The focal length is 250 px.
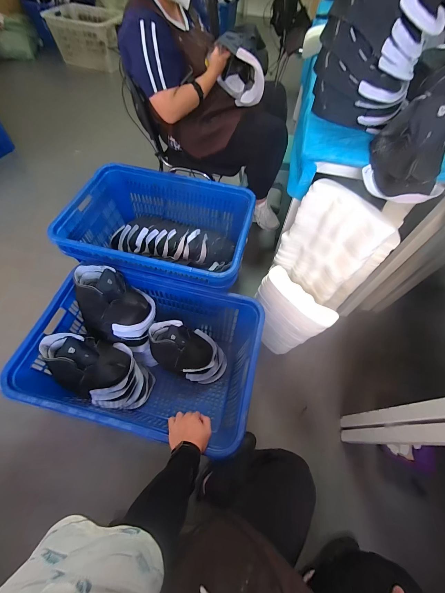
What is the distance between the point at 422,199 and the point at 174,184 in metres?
0.98

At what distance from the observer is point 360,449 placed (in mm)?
1023

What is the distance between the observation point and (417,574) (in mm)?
867

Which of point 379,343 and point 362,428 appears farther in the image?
point 379,343

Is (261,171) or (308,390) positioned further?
(261,171)

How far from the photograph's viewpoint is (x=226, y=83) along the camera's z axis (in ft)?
3.71

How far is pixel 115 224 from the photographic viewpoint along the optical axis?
52.07 inches

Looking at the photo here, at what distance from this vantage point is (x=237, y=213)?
1.21 meters

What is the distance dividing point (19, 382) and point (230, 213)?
107.4cm

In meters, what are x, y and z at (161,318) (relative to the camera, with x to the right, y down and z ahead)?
(-0.271, 0.096, 1.091)

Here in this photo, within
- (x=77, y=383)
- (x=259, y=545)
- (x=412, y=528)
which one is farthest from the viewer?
(x=412, y=528)

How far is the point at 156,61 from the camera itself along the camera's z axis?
2.988 feet

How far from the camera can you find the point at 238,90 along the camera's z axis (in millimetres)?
1085

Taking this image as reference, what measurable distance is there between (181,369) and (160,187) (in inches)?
34.98

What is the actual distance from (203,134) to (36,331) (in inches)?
40.88

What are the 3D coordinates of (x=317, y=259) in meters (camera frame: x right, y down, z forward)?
(0.360, -0.139, 0.927)

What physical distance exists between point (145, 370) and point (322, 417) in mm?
795

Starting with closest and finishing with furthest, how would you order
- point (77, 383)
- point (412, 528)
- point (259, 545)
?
point (259, 545)
point (77, 383)
point (412, 528)

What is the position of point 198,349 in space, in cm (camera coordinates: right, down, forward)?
(-10.1, 22.4, 103.1)

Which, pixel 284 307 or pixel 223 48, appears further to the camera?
pixel 223 48

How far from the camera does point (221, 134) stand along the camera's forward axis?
1.11 meters

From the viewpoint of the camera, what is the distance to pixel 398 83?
733 millimetres

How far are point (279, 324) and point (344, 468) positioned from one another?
65.6cm
